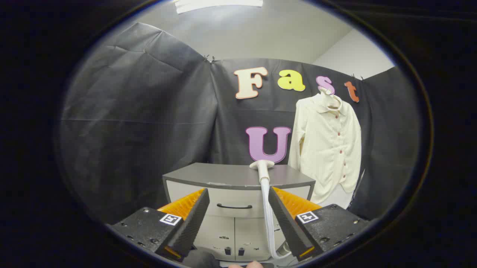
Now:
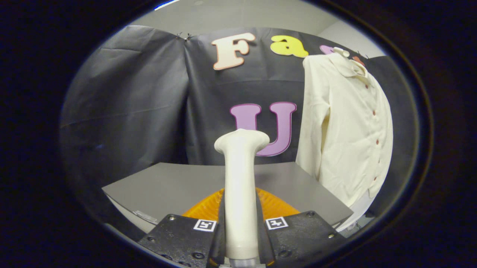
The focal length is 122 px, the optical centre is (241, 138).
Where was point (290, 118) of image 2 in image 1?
[286, 138]
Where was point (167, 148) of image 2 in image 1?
[200, 153]
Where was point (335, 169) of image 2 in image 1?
[308, 164]
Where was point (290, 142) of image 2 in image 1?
[285, 153]
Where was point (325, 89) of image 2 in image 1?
[304, 123]
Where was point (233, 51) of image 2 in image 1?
[250, 84]
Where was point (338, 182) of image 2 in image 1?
[311, 172]
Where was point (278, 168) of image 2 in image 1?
[277, 167]
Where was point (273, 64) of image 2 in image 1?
[278, 97]
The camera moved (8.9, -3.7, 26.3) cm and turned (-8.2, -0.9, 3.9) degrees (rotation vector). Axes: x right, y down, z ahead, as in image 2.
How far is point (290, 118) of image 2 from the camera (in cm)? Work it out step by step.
In image 1: (286, 138)
Lens distortion: small
Corrected for the turn = (286, 138) rotated by (8.2, 0.9, -3.9) degrees = (288, 117)
Parallax in x = 288 - 290 = -2 px, too small to triangulate
Depth ≈ 55.1 cm
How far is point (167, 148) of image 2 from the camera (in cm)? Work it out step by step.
In image 1: (200, 153)
Lens distortion: too large to triangulate
Depth ≈ 45.2 cm
